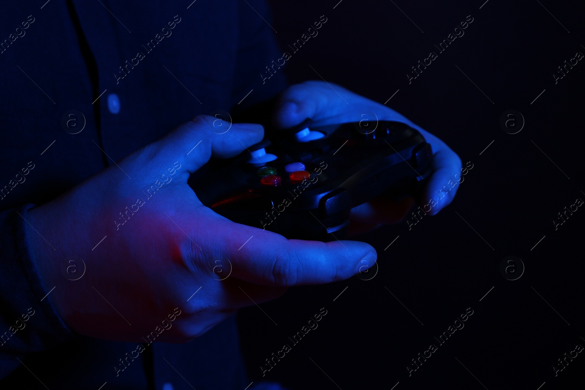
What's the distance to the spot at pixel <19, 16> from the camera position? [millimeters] 351
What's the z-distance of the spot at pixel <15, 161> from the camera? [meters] 0.353
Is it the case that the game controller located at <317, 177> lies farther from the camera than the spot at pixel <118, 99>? no
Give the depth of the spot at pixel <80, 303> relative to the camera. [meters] 0.303
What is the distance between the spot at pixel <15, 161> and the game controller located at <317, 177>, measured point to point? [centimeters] 17.6
